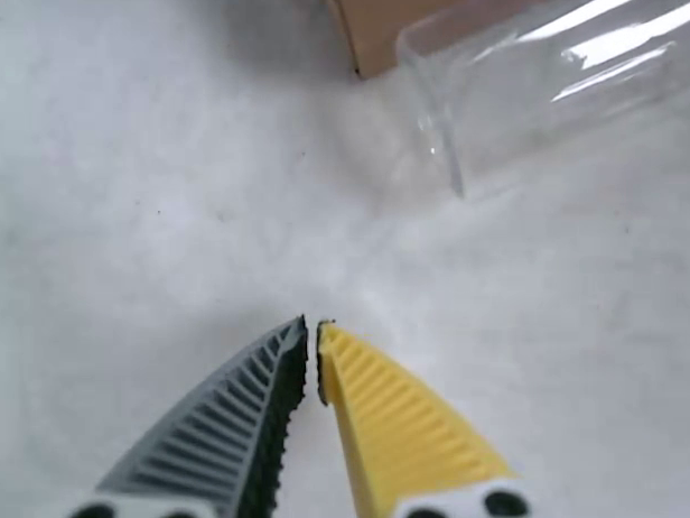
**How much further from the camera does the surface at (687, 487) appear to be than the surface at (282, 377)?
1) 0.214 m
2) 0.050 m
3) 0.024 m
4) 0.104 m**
3)

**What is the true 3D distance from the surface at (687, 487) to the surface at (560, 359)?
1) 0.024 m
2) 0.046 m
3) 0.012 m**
2)

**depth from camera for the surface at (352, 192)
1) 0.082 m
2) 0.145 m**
2)

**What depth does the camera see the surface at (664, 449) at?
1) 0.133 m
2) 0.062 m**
1)

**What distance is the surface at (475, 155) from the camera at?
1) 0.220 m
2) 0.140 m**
2)

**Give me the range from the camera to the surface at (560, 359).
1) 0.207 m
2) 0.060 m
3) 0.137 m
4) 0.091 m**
3)

